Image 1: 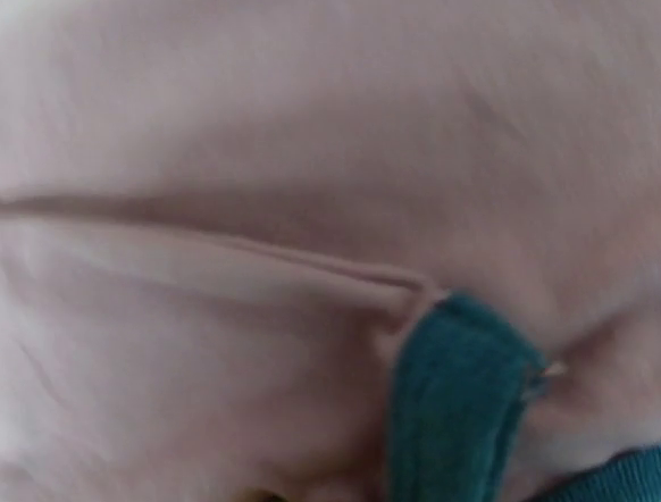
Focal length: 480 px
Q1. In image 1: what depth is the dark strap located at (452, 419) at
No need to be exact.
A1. 8 cm

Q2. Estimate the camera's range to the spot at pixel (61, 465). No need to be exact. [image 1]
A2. 9 cm

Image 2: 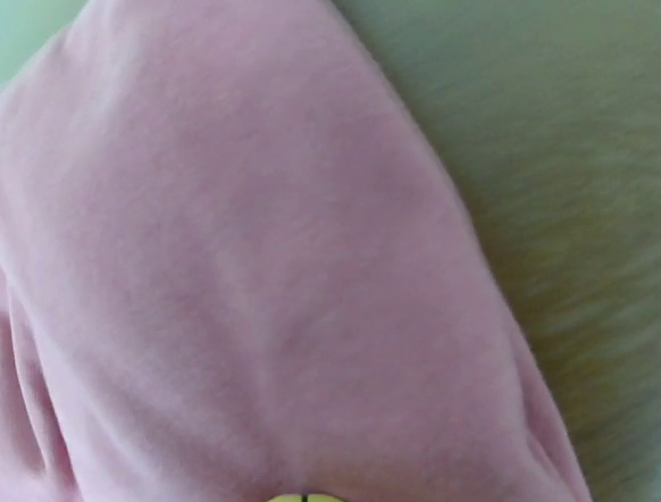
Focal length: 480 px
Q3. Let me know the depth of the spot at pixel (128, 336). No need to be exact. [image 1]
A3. 8 cm

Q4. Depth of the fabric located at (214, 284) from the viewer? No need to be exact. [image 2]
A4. 9 cm

